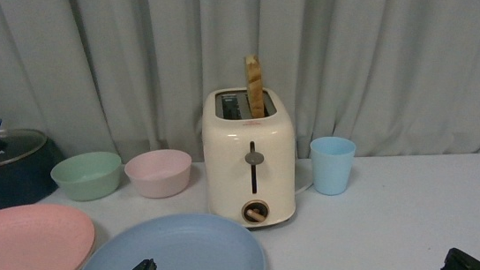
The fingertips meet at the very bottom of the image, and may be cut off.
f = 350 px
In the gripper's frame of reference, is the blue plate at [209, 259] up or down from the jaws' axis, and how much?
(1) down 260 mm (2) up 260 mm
1
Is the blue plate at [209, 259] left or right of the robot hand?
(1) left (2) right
1
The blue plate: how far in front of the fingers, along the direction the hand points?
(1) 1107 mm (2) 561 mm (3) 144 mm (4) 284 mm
4
